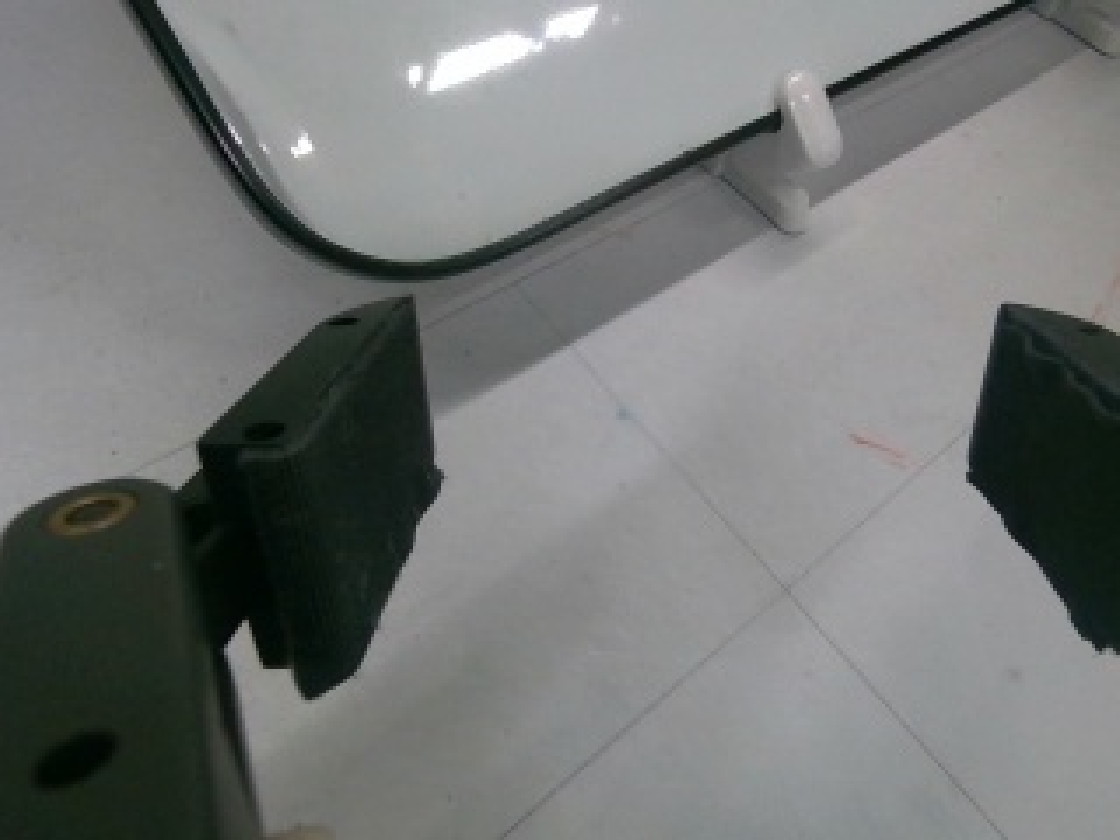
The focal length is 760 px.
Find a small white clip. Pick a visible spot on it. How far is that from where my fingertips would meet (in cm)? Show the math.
Where the fingertips would meet: pixel (691, 387), depth ≈ 10.8 cm
Small white clip: pixel (764, 166), depth ≈ 19.3 cm
Forward = object depth − fingertip depth = 19.3 − 10.8 = 8.5 cm
Right of the fingertips ≈ 2.2 cm
Down from the fingertips ≈ -6.0 cm
Total distance = √(forward² + right² + down²) = √(8.5² + 2.2² + (-6.0)²) = 10.6 cm
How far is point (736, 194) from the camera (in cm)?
20.8
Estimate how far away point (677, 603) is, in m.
0.146
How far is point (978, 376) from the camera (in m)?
0.188
